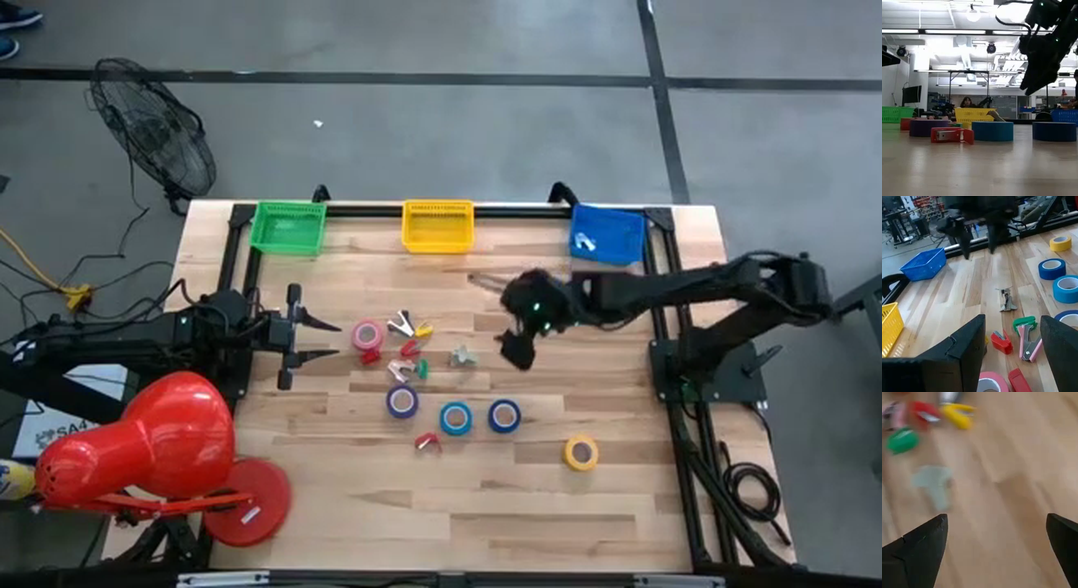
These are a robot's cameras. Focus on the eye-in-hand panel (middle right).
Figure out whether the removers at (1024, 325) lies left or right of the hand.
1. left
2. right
2.

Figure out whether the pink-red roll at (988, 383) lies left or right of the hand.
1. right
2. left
2.

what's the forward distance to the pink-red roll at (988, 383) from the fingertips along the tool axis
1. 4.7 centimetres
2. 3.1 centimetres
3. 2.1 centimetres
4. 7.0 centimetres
4.

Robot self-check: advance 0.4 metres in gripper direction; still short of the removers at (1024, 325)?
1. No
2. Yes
1.

